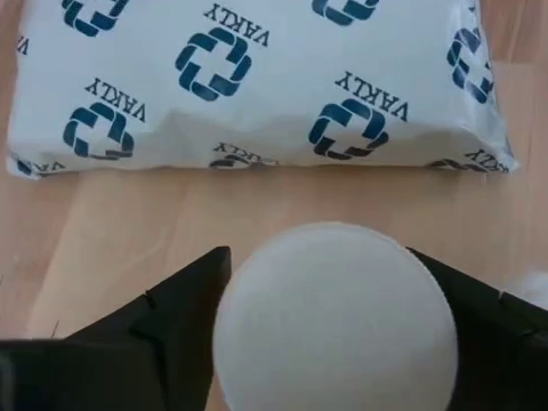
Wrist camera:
[request] i need the depth for the point at (203, 369)
Report lengths in m.
[reply] Looks like 0.082 m.
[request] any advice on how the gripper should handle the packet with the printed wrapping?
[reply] grip it gently with even pressure so the thin wrapping doesn't tear.
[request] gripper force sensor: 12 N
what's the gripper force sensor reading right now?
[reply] 12 newtons
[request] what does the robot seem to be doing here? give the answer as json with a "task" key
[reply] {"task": "holding or grasping a round white-topped object on a wooden surface"}
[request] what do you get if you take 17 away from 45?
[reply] 45 minus 17 is 28.
[request] How much further from the lens than the round white cap seen at (335, 320) is the point at (273, 174)? Report lengths in m.
[reply] Around 0.072 m deeper.
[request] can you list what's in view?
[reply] there's a round white-topped object, black gripper fingers, a white packet with blue logos and a wooden surface.
[request] Quick one: depth of the point at (240, 254)? Report lengths in m.
[reply] 0.141 m, roughly.
